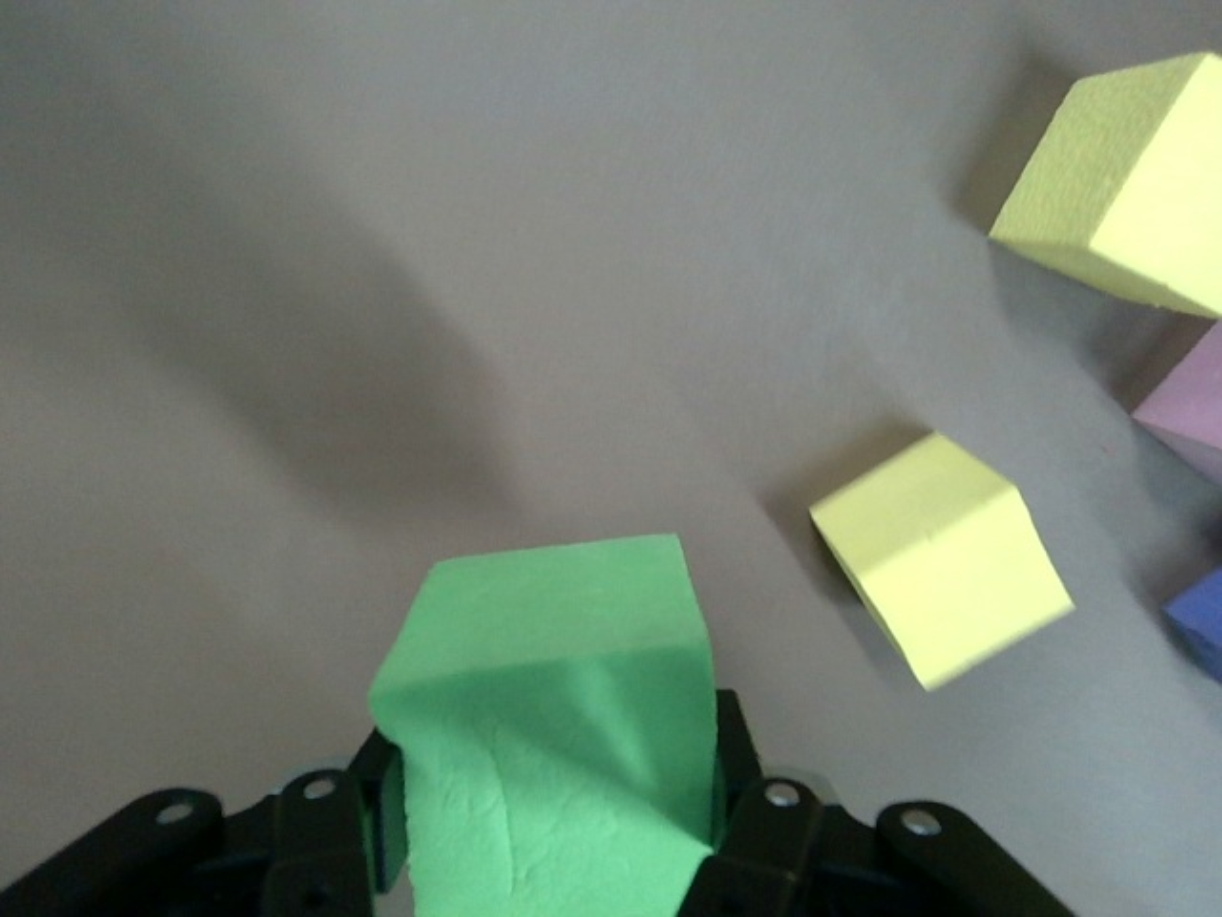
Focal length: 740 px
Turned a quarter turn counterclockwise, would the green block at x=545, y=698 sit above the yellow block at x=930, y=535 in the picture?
no

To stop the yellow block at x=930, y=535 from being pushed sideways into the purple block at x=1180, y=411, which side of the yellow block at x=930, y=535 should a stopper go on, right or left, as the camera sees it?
right

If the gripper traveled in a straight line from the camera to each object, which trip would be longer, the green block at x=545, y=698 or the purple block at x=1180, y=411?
the purple block

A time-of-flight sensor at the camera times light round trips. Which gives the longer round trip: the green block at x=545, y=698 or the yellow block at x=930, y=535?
the yellow block

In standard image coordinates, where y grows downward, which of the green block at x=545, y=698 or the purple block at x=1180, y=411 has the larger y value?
the green block

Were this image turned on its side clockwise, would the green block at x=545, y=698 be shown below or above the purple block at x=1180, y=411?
above

